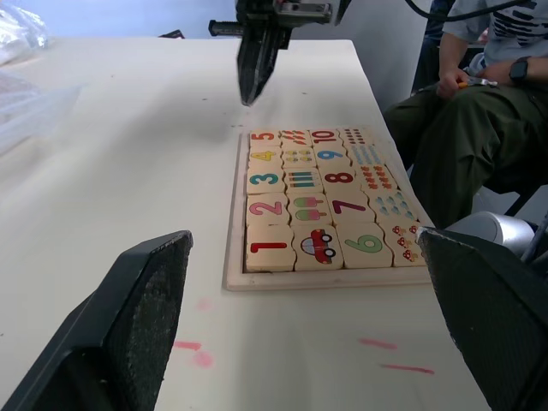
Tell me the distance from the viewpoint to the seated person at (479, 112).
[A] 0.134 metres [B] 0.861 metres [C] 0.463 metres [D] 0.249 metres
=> B
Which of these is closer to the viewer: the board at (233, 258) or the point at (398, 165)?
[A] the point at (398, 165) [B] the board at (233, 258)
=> B
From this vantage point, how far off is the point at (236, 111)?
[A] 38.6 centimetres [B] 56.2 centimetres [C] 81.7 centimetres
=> A
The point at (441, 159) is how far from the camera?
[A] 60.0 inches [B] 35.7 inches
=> B
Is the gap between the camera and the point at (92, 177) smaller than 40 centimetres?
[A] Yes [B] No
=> A
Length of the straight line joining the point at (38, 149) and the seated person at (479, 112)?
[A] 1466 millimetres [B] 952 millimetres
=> B
